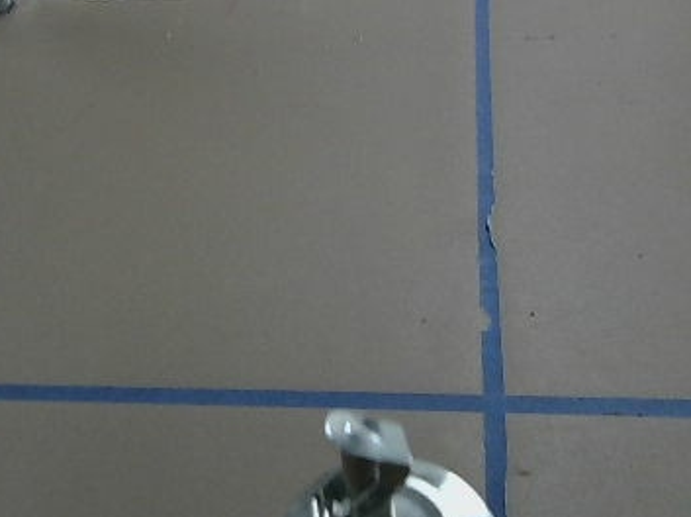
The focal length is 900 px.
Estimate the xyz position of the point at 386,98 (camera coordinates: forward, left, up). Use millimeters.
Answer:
(611, -27, 107)

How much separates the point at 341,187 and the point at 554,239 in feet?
0.43

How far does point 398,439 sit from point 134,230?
15.24 inches

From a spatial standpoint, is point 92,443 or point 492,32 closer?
point 92,443

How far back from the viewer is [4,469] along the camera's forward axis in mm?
414

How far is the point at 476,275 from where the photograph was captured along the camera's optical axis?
485 mm

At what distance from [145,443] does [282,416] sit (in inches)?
2.57

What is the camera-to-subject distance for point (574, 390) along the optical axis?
42.7 cm

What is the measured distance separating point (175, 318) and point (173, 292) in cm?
2.0

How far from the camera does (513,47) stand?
0.64m

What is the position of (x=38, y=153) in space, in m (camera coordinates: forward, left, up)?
(0.591, 0.202, 0.069)

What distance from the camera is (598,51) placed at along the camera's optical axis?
634 millimetres

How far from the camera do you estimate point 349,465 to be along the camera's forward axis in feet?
0.56

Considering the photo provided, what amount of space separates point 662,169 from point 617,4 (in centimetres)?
19.2

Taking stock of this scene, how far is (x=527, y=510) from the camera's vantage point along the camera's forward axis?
0.38 meters

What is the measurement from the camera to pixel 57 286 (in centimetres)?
50.0

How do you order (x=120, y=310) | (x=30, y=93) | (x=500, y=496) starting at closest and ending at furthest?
(x=500, y=496) < (x=120, y=310) < (x=30, y=93)

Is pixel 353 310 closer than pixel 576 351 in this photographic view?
No

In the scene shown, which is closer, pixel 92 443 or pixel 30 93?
pixel 92 443

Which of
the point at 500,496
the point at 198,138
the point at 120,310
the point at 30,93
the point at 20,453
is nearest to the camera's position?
the point at 500,496

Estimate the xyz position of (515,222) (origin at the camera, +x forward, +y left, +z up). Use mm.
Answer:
(514, -96, 20)

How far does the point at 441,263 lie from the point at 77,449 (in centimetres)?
21.2

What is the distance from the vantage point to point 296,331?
18.28 inches
